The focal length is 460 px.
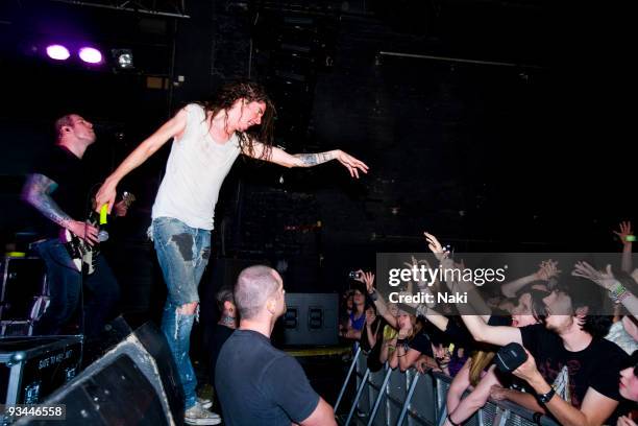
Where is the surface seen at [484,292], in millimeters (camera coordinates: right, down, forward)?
(2299, 1110, 6336)

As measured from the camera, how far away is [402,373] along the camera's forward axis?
12.9 feet

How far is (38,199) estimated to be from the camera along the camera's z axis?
288 cm

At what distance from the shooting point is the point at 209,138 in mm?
2373

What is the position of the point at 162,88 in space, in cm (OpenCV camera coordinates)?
(-211, -167, 612)

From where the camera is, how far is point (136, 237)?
19.1 feet

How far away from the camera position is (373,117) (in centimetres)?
687

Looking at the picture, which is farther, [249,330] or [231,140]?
[231,140]

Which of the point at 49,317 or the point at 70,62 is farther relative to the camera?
the point at 70,62

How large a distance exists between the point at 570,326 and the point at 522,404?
0.53m

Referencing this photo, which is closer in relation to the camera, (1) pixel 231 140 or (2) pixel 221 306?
(1) pixel 231 140

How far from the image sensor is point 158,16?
237 inches

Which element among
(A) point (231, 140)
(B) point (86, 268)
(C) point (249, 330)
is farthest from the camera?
(B) point (86, 268)

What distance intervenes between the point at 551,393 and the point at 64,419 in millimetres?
2064

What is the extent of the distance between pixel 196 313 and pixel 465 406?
71.2 inches

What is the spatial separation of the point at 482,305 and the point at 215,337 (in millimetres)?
1901

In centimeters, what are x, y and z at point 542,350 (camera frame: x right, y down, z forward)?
(139, 85, 283)

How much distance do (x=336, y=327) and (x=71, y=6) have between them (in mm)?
5392

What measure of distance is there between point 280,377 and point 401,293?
3.57 meters

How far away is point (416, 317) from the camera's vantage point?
13.9 feet

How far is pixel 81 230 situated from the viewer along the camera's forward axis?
2.76 meters

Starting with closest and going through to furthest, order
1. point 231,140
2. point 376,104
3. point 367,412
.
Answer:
point 231,140 → point 367,412 → point 376,104

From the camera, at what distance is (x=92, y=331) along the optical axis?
3209 millimetres
